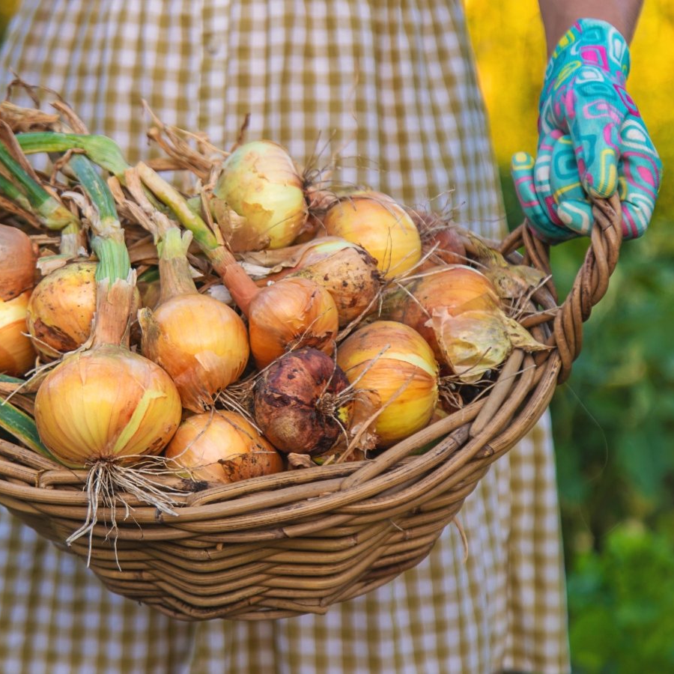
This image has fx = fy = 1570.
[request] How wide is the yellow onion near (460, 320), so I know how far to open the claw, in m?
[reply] 0.054 m.
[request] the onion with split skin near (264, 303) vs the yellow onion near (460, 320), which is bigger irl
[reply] The onion with split skin.
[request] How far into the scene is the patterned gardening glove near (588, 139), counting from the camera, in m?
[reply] 0.872 m.
